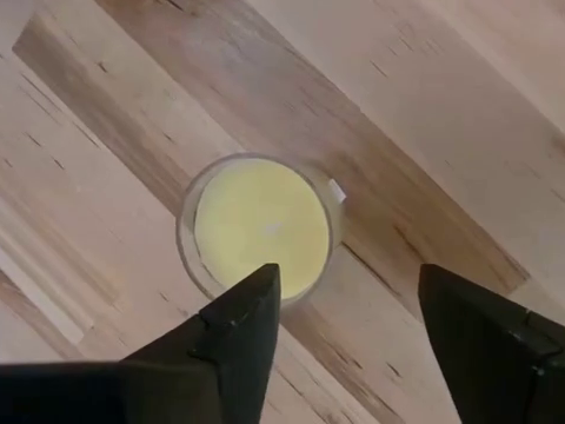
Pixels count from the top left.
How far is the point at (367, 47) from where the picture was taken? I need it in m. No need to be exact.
~0.14 metres
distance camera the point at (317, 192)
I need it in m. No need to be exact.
~0.12 metres
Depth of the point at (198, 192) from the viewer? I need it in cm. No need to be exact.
~13 centimetres
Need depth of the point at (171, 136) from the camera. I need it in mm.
~171 millimetres
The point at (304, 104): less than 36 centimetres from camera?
yep
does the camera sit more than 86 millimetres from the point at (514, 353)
nope
